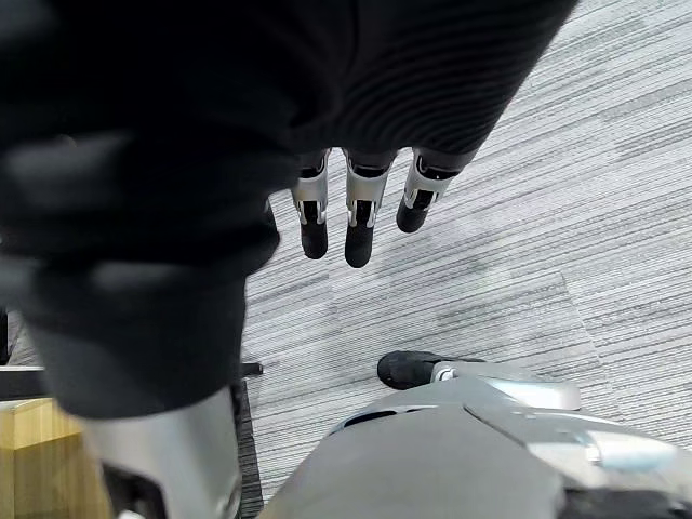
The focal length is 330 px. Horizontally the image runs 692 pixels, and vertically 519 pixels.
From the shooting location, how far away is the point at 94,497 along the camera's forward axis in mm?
393

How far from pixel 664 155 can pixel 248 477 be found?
2.894ft

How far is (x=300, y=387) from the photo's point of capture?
61.7 cm

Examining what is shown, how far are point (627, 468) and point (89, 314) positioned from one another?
136 millimetres

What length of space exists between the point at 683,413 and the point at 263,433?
2.125 ft

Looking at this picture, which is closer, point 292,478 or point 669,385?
point 292,478

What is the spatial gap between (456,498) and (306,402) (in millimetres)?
583

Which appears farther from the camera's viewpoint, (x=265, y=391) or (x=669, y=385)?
(x=265, y=391)

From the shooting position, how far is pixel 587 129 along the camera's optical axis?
0.526 metres

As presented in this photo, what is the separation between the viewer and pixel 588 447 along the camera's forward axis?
101 millimetres

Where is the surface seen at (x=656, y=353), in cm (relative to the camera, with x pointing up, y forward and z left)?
(-10.9, 44.4, -44.4)

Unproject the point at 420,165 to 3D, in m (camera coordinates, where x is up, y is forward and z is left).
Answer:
(0.042, 0.128, -0.033)

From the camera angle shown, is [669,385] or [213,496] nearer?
[213,496]

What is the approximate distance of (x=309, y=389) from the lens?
61.0 cm

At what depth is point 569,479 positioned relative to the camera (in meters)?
0.086

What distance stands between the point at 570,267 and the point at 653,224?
0.127 m

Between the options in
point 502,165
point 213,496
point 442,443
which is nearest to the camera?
point 213,496

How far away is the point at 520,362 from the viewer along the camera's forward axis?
0.499 metres

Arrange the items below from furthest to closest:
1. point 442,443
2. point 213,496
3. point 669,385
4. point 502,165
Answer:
point 502,165
point 669,385
point 442,443
point 213,496

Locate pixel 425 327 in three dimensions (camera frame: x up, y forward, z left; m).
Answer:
(-0.091, 0.557, -0.152)

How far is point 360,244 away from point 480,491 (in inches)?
5.45

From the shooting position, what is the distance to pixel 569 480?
0.281 feet

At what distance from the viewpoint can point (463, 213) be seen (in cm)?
57.1
